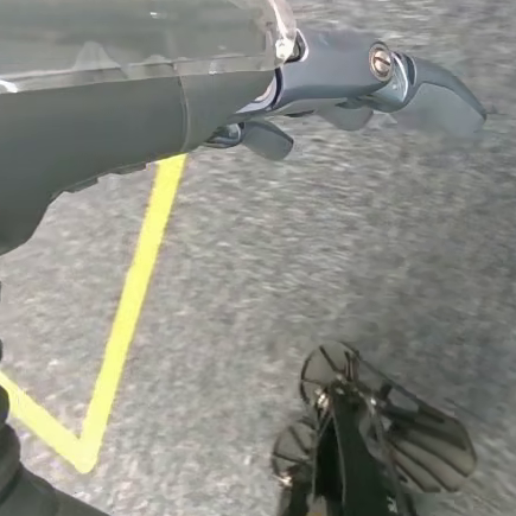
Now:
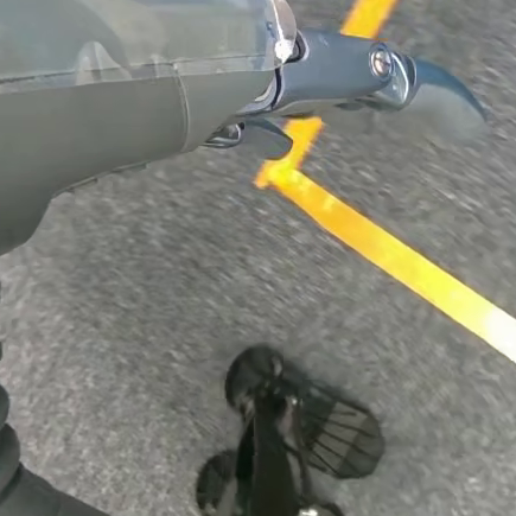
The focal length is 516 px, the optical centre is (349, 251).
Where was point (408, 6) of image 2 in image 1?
out of view
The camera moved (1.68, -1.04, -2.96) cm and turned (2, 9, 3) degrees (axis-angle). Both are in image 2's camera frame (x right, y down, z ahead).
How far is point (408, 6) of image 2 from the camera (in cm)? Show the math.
Match in image 1: out of view, so can't triangulate
Estimated depth ≈ 57.2 cm
